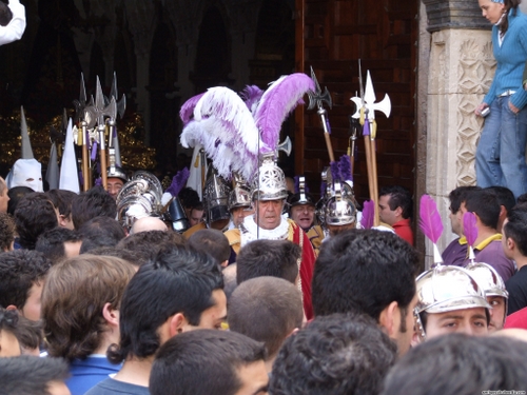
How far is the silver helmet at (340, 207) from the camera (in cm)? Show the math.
Endpoints: (340, 182), (340, 226)
Physical span: about 28.6 cm
Span in pixels = 226 - 182 = 44 px
Focal length: about 990 px
Distance = focal length * physical span / span in pixels = 990 * 28.6 / 44 = 643.5 cm
